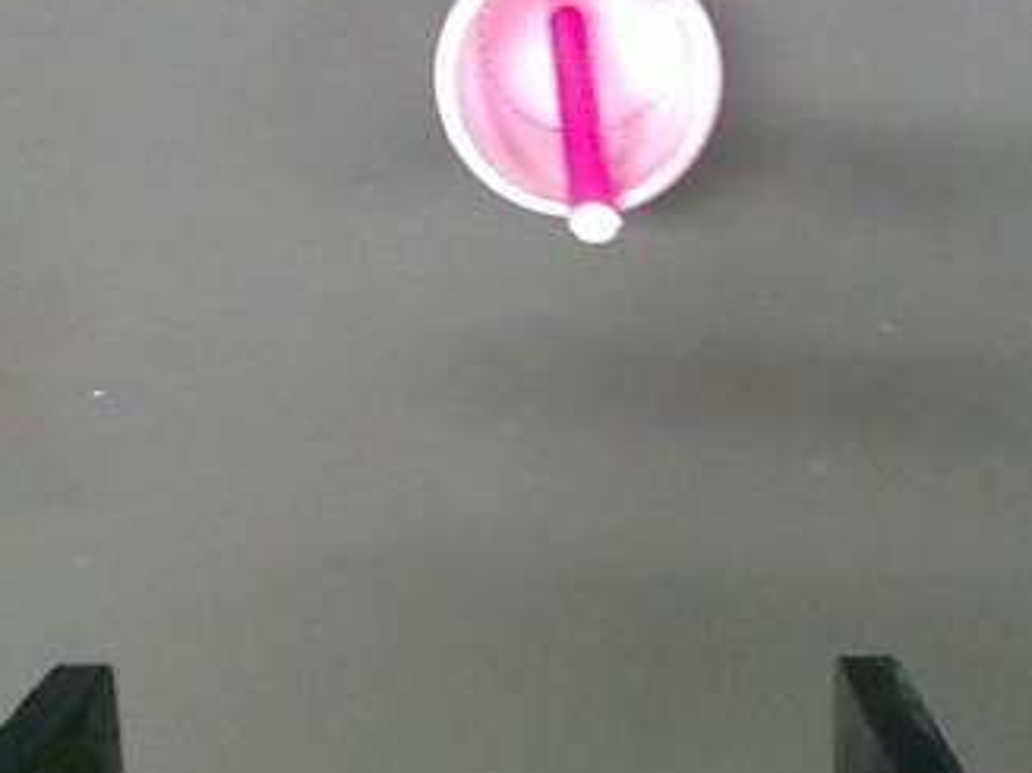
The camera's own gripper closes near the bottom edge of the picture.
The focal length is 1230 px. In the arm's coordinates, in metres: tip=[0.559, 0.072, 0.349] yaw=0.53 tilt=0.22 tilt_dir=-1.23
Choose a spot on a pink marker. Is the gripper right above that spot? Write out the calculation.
Pink marker: pixel (588, 178)
Spot straight below the gripper: (569, 166)
Error right in the picture ~ 0.009 m
Error up in the picture ~ 0.020 m
Picture right, in the arm's axes = (cos(yaw), sin(yaw)) = (cos(0.53), sin(0.53)) = (0.863, 0.506)
Picture up, in the arm's axes = (-sin(yaw), cos(yaw)) = (-0.506, 0.863)
Move = error right * picture right + error up * picture up = 0.009 * (0.863, 0.506) + 0.020 * (-0.506, 0.863) = (-0.002, 0.022) m
Goal = tip + move = (0.559, 0.072) + (-0.002, 0.022) = (0.557, 0.094) m
Distance to move = sqrt((-0.002)**2 + 0.022**2) = 0.022 m
Lined up (within 0.02 m)? 0.022 >= 0.02, so no
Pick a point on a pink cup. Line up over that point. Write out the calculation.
Pink cup: pixel (582, 115)
Spot straight below the gripper: (569, 166)
Error right in the picture ~ 0.007 m
Error up in the picture ~ 0.036 m
Picture right, in the arm's axes = (cos(yaw), sin(yaw)) = (cos(0.53), sin(0.53)) = (0.863, 0.506)
Picture up, in the arm's axes = (-sin(yaw), cos(yaw)) = (-0.506, 0.863)
Move = error right * picture right + error up * picture up = 0.007 * (0.863, 0.506) + 0.036 * (-0.506, 0.863) = (-0.012, 0.035) m
Goal = tip + move = (0.559, 0.072) + (-0.012, 0.035) = (0.547, 0.107) m
Distance to move = sqrt((-0.012)**2 + 0.035**2) = 0.037 m
Lined up before the move (within 0.02 m)? 0.037 >= 0.02, so no
